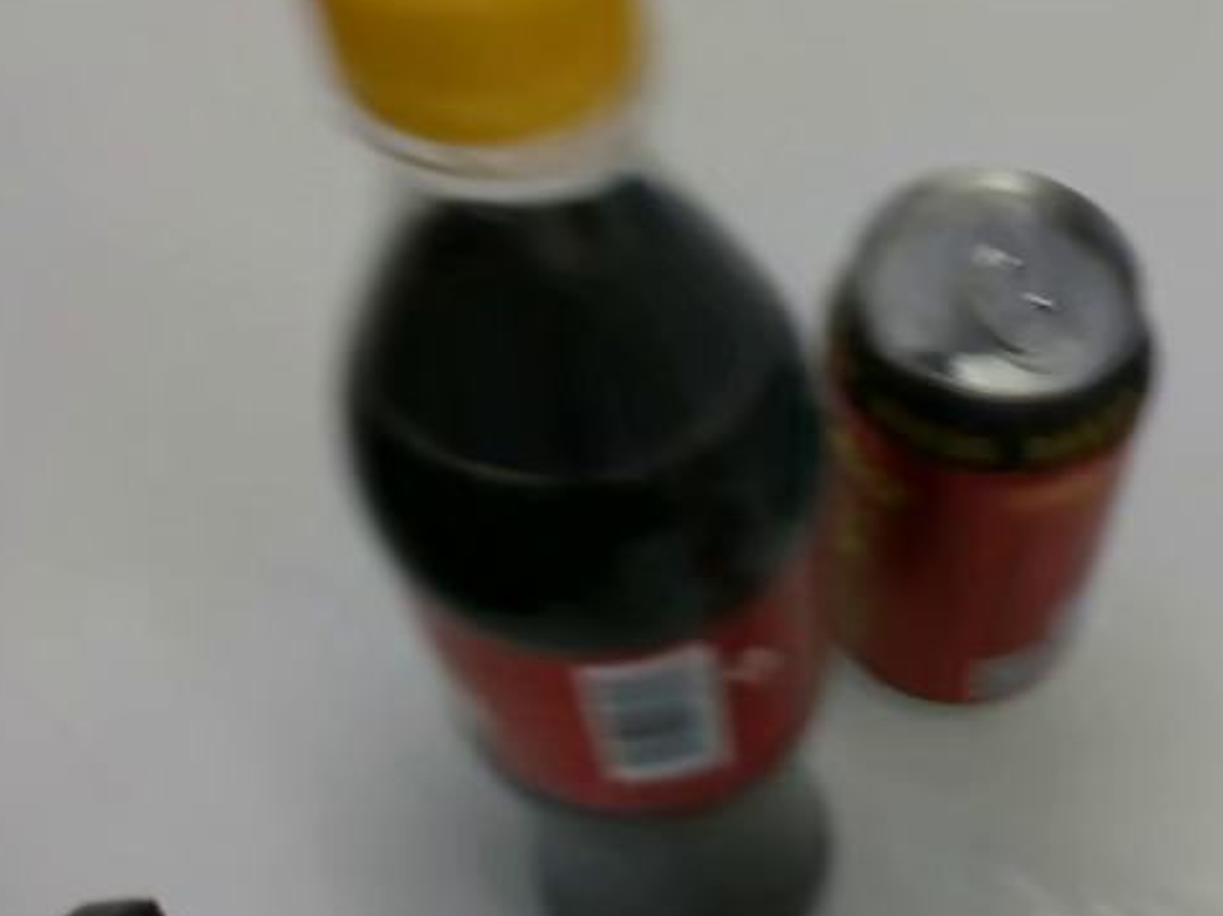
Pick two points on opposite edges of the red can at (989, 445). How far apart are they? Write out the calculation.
True size: about 10.3 cm
Endpoints: (989, 173), (989, 699)
Size in pixels = 699 - 173 = 526 px
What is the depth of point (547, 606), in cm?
17.4
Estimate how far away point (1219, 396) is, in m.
0.364
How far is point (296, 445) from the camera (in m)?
0.340
